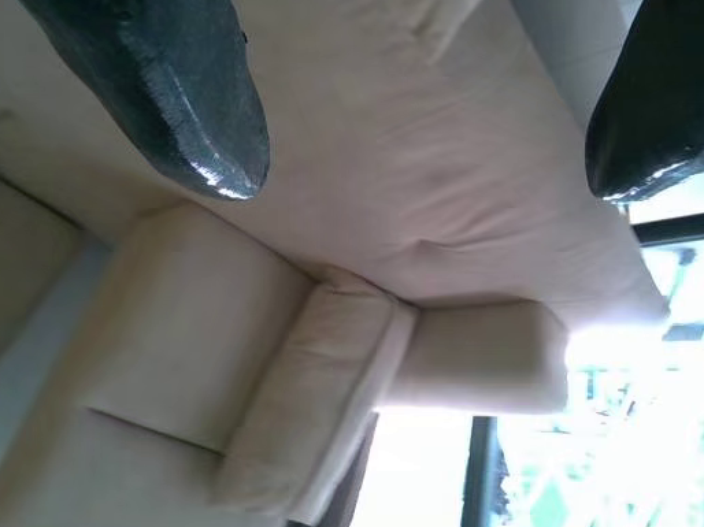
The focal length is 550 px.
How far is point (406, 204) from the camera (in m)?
0.86
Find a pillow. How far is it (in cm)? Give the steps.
Pixel: (292, 448)
Edge pixels: (257, 511), (377, 290)
Apparent size = sqrt((377 - 257)**2 + (511 - 290)**2) = 251 px
Actual size ~ 45.3 cm
Depth = focal length * actual size / apparent size = 550 * 45.3 / 251 = 99.3 cm
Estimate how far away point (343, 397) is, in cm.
103.0
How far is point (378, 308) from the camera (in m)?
1.06
